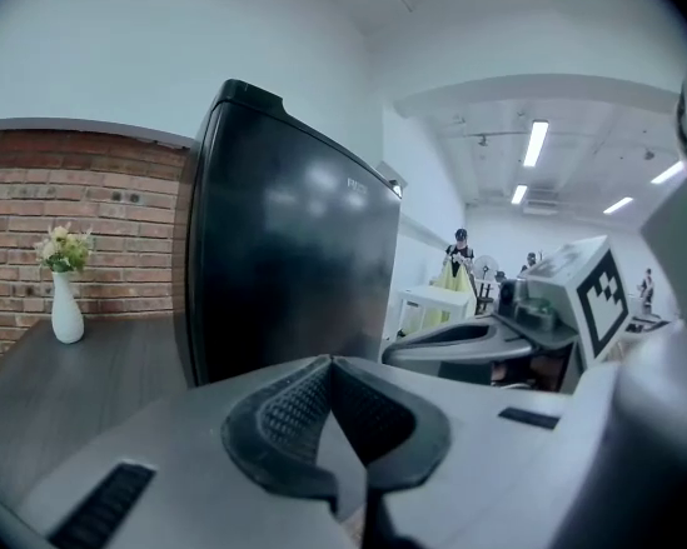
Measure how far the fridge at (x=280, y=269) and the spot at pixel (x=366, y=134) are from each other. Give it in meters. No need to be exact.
Between the fridge at (x=280, y=269) and the spot at pixel (x=366, y=134), the distance is 1.23 m.
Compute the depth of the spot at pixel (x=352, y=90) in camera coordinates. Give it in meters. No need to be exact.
The spot at pixel (x=352, y=90) has a depth from the camera of 1.00 m.
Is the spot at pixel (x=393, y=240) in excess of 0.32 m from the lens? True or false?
true
